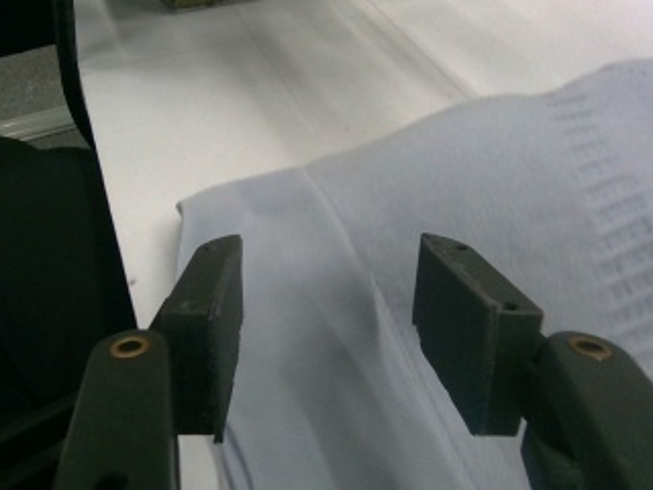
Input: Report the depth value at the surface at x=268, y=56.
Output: 26.7 cm
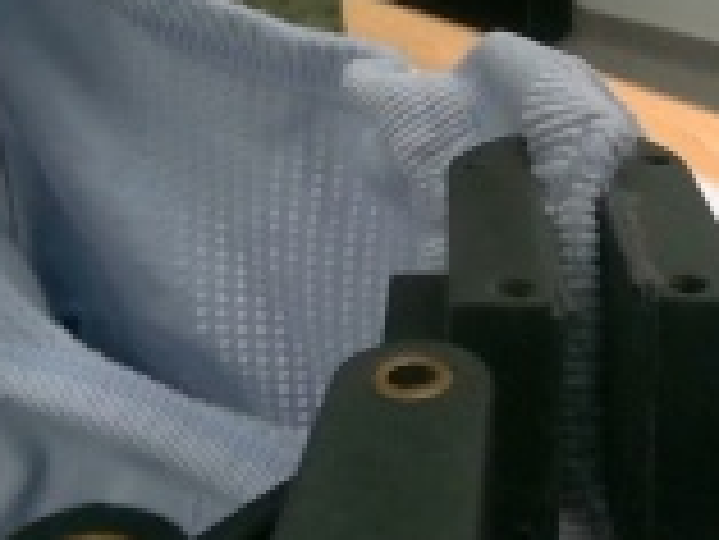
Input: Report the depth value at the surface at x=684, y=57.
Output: 188.5 cm
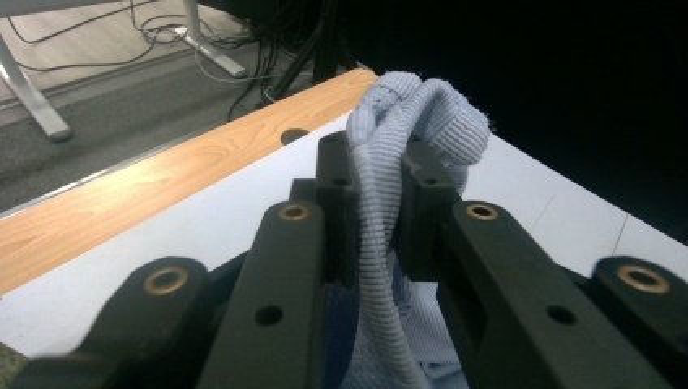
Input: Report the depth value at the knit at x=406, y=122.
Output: 10.7 cm
